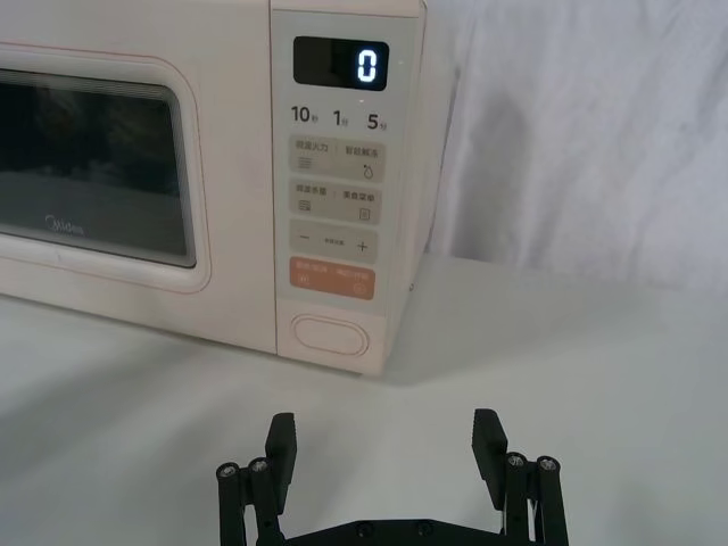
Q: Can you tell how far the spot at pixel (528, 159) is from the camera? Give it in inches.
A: ~22.3 in
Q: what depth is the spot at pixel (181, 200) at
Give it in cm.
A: ~30.5 cm
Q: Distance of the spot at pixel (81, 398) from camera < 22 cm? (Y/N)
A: N
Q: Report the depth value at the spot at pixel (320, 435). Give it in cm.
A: ~29.3 cm
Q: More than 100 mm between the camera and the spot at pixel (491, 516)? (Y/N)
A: Y
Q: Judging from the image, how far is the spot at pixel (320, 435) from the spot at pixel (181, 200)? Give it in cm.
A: ~18.3 cm
